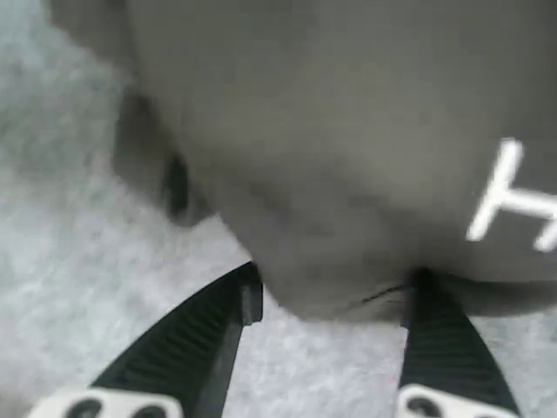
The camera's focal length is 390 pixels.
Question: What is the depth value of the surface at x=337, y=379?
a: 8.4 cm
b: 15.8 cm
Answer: b

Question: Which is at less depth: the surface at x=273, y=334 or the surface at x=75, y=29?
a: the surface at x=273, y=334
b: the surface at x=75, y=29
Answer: b

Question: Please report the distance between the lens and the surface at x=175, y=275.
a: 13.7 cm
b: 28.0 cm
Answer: a

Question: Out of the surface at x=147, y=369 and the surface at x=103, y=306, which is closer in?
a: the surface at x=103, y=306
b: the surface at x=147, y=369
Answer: b

